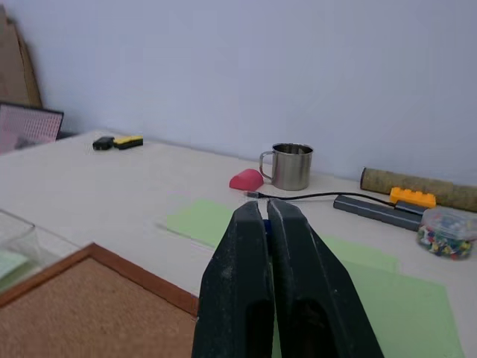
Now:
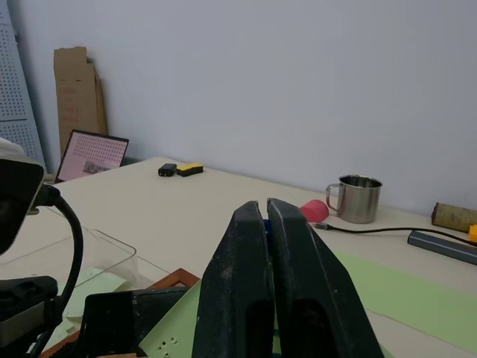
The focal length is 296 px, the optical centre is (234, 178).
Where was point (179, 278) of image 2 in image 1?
[90, 252]
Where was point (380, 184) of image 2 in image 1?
[311, 150]
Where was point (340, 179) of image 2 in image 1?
[274, 147]
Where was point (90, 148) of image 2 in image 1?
[21, 121]
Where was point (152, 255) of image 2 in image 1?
[69, 231]
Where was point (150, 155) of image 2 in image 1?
[88, 128]
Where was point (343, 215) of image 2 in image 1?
[276, 183]
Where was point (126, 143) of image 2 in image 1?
[61, 116]
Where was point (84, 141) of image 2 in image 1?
[14, 115]
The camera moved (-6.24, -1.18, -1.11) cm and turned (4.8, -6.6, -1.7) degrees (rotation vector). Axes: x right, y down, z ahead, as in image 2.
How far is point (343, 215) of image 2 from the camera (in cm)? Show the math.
In image 1: (276, 183)
Lens distortion: small
Without the rotation = (276, 183) rotated by (-4.8, 6.6, 1.7) degrees = (311, 210)
Shift in x = 311 - 343 = -32 px
Pixels from centre = 311 - 234 = 77 px
Depth = (focal length * move right - pixels from centre * move ahead) / shift = (296 * (-6.24) - 77 * (-1.11)) / (-32) = (-1847.04 - (-85.47)) / (-32) = -1761.57 / (-32) = 55.0 cm
